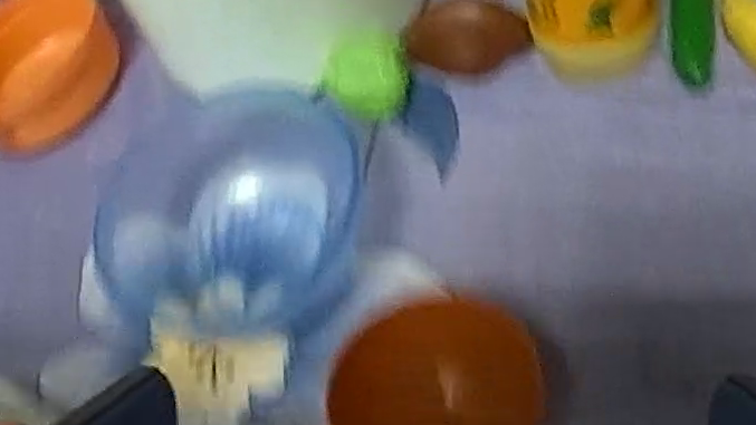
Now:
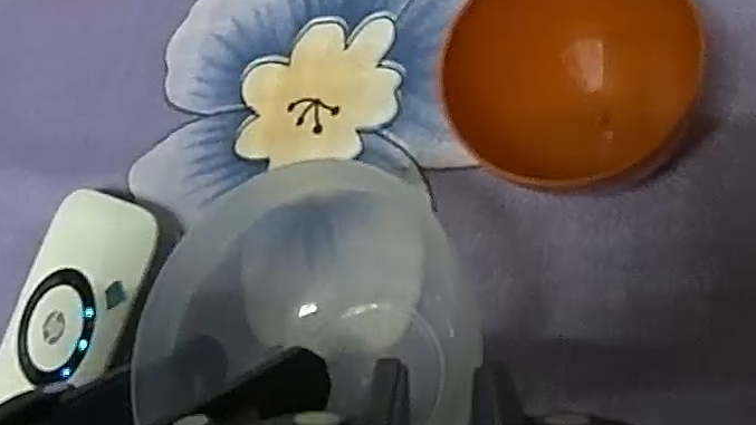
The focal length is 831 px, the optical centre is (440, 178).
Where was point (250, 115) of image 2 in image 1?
[156, 345]
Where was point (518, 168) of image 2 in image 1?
out of view
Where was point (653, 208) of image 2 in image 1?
out of view
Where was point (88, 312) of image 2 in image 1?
out of view
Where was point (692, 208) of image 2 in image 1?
out of view
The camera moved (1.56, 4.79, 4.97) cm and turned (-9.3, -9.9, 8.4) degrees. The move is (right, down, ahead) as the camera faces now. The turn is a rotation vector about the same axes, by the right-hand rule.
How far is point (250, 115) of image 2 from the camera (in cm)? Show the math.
Match in image 1: (156, 345)
Lens distortion: too large to triangulate
Depth by eye ≈ 27.8 cm
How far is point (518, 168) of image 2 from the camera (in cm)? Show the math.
Match in image 1: out of view, so can't triangulate
Depth by eye ≈ 19.7 cm
